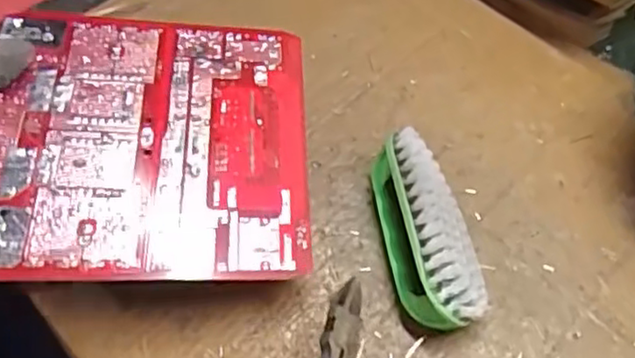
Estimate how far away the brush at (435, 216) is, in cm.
40.2
